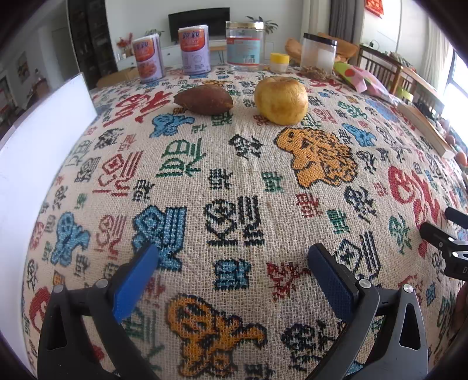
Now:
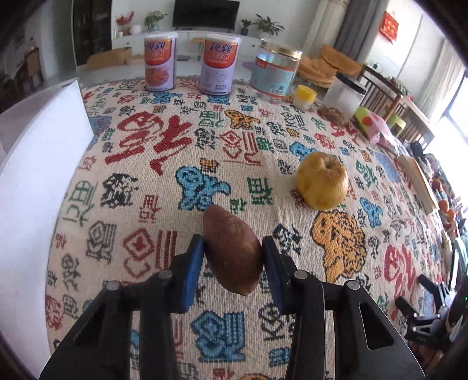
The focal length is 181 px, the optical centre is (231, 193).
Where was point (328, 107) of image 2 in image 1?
[306, 66]
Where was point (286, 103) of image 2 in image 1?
[263, 71]
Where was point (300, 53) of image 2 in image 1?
[261, 23]
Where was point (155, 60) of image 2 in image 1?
[143, 57]
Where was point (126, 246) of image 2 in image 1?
[103, 167]
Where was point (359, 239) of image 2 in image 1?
[344, 152]
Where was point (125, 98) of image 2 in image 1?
[124, 90]
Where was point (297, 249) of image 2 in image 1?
[257, 153]
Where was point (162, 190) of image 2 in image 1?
[140, 130]
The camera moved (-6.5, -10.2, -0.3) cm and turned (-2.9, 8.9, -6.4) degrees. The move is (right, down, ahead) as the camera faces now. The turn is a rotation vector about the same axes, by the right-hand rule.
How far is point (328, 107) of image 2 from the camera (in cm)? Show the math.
Same point in image 1: (306, 66)
Lens distortion: too large to triangulate
Estimated depth ≈ 34.2 cm
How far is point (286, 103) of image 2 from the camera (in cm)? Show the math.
Same point in image 1: (263, 71)
Lens distortion: too large to triangulate
Estimated depth ≈ 34.4 cm
